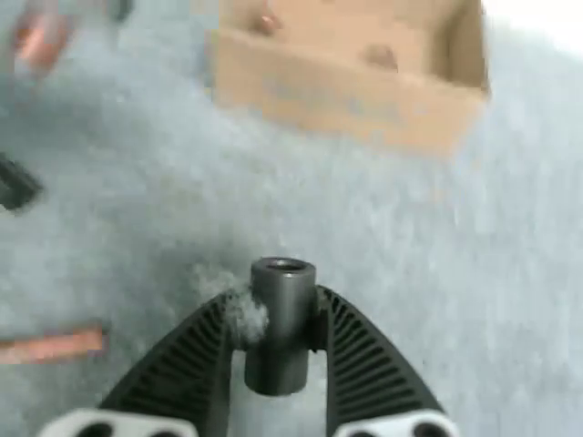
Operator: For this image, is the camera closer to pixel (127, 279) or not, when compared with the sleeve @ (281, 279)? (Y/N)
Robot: N
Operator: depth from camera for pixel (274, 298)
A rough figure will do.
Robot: Approx. 0.11 m
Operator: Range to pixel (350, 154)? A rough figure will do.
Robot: Approx. 0.25 m
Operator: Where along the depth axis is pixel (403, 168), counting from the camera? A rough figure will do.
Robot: Approx. 0.25 m
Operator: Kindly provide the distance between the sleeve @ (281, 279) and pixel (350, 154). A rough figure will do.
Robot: Approx. 0.15 m
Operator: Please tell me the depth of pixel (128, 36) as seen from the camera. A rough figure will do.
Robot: Approx. 0.28 m
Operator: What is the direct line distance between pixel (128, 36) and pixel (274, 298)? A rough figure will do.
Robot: Approx. 0.25 m
